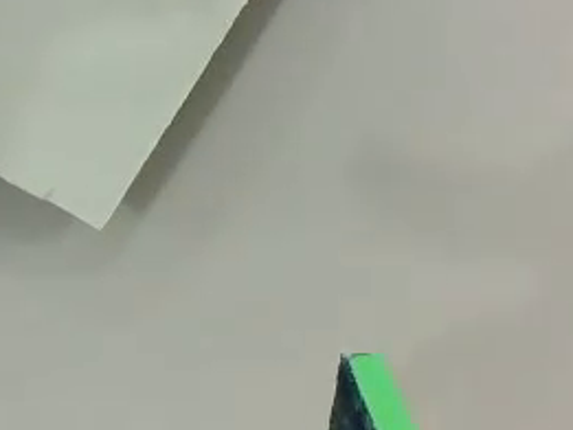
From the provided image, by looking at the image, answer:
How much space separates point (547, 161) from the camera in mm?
378

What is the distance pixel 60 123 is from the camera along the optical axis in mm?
321

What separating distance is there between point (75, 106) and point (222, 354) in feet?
0.45

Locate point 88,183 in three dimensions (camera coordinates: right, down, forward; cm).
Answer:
(-8.5, -1.3, 33.4)

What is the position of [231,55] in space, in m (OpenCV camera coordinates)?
(-0.025, -0.076, 0.375)

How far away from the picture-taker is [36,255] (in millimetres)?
374

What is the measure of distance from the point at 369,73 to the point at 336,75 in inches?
0.63

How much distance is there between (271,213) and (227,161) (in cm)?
3.2

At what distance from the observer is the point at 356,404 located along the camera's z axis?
0.419ft

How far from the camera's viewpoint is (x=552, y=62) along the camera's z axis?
0.38 meters

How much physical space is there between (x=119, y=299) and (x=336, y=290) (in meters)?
0.10

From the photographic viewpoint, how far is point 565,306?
1.243 ft

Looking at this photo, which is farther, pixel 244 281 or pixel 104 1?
pixel 244 281

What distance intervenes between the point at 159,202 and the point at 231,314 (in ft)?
0.21

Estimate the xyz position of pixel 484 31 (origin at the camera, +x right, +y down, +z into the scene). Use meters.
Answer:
(0.099, -0.088, 0.377)

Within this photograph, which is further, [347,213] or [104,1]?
[347,213]

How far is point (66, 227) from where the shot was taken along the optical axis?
374mm

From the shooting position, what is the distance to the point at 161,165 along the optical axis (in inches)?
14.74

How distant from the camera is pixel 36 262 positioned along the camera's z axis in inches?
14.74
